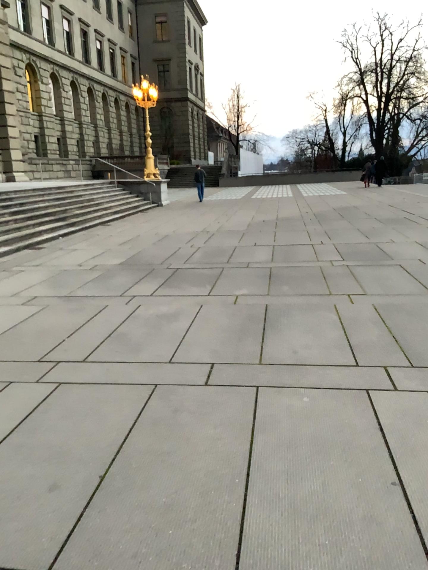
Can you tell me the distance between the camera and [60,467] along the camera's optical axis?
2547 millimetres

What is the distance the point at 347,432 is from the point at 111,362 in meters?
2.01

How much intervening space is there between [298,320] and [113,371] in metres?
1.97

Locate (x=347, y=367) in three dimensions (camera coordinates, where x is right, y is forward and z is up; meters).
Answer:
(1.03, 3.63, -0.68)

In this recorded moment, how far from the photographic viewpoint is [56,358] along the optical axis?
4.07 meters

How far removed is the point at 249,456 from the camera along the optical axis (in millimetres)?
2562

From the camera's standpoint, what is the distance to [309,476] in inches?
93.5

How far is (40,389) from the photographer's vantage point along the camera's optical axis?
3494 millimetres

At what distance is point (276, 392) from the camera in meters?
3.30

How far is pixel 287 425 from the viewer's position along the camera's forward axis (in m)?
2.86

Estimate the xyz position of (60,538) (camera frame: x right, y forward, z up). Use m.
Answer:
(-0.66, 2.05, -1.12)

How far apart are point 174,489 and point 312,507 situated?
661 mm

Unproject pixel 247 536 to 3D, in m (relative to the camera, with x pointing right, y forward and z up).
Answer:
(0.15, 2.02, -1.09)

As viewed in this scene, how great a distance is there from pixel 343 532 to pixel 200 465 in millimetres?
796

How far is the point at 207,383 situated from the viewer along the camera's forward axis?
3.49 metres

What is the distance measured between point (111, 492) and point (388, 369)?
7.24 feet

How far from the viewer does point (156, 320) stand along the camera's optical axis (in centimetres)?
498
